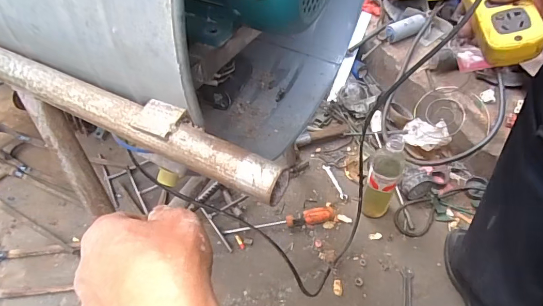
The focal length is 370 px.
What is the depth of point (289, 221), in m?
0.82
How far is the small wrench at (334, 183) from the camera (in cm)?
92.8
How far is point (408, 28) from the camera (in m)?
1.02
